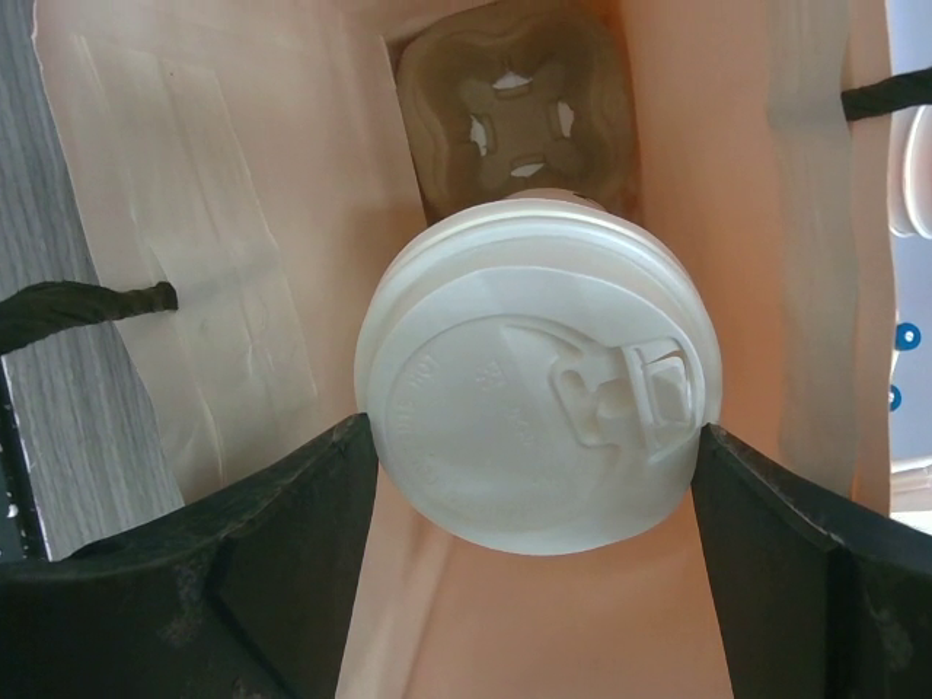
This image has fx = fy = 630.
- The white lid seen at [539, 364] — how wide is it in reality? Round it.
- The white lid seen at [539, 364] measures 8 cm across.
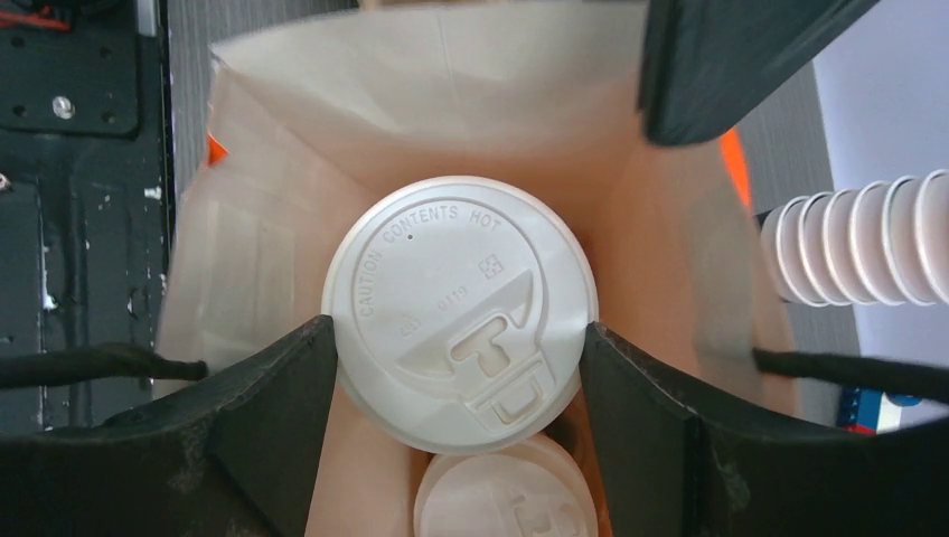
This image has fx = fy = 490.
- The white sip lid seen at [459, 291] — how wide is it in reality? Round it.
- The white sip lid seen at [459, 291] measures 8 cm across.
